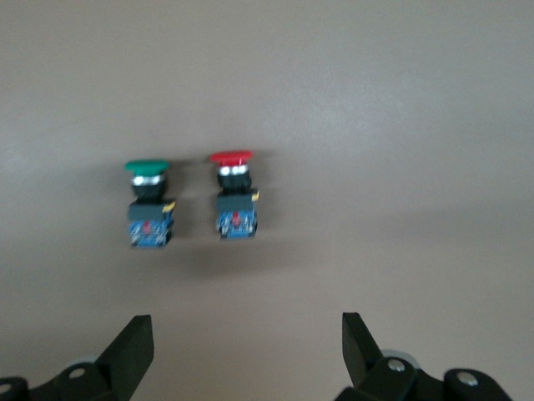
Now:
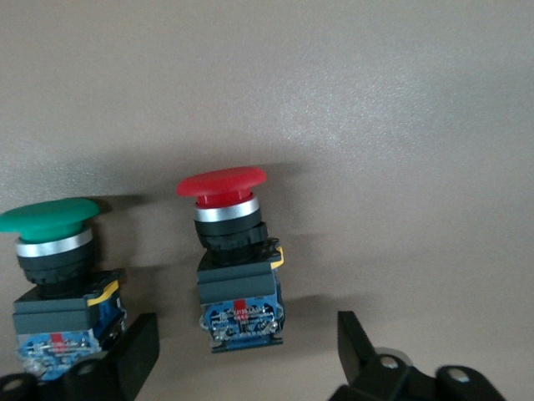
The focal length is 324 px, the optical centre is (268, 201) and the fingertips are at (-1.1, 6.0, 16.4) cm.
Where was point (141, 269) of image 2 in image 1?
[185, 199]
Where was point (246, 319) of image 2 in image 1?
[238, 222]
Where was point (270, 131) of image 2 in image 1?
[257, 133]
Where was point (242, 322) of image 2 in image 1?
[236, 224]
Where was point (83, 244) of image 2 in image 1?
[160, 181]
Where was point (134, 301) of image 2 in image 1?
[180, 216]
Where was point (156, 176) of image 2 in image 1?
[197, 152]
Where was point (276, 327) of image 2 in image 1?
[252, 228]
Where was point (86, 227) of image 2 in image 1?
[162, 173]
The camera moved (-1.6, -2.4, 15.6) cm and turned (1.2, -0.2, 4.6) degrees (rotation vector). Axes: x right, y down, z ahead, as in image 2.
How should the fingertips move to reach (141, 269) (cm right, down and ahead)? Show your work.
Match in image 1: (185, 199)
Lens distortion: small
Corrected for the turn = (185, 199) rotated by (-1.2, 0.2, -4.6) degrees = (187, 212)
Disparity in y = 212 - 269 = -57 px
Pixels from centre = 212 - 201 = 11 px
Depth = (focal length · move down - pixels from centre · move ahead) / disparity = (324 · (-2.4) - 11 · 15.6) / (-57) = (-777.6 - 171.6) / (-57) = -949.2 / (-57) = 16.7 cm
Right of the camera = (x - centre x) · depth / focal length = (141 - 268) · 16.7 / 324 = -6.5 cm
Down from the camera = (y - centre y) · depth / focal length = (269 - 201) · 16.7 / 324 = 3.5 cm
From the fingertips = (right, down, depth) - fingertips = (-6.5, 3.5, 16.7) - (-1.1, 6.0, 16.4) = (-5.4, -2.5, 0.3) cm
Is that point where the fingertips would close? no
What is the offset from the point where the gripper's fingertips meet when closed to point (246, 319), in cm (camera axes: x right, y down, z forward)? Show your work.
Match in image 1: (238, 222)
Lens distortion: small
Corrected for the turn = (238, 222) rotated by (-1.2, 0.2, -4.6) degrees = (241, 231)
Disparity in y = 231 - 319 = -88 px
Pixels from centre = 231 - 201 = 30 px
Depth = (focal length · move down - pixels from centre · move ahead) / disparity = (324 · (-2.4) - 30 · 15.6) / (-88) = (-777.6 - 468) / (-88) = -1245.6 / (-88) = 14.2 cm
Right of the camera = (x - centre x) · depth / focal length = (246 - 268) · 14.2 / 324 = -1.0 cm
Down from the camera = (y - centre y) · depth / focal length = (319 - 201) · 14.2 / 324 = 5.2 cm
From the fingertips = (right, down, depth) - fingertips = (-1.0, 5.2, 14.2) - (-1.1, 6.0, 16.4) = (0.1, -0.8, -2.2) cm
Is that point where the fingertips would close? maybe
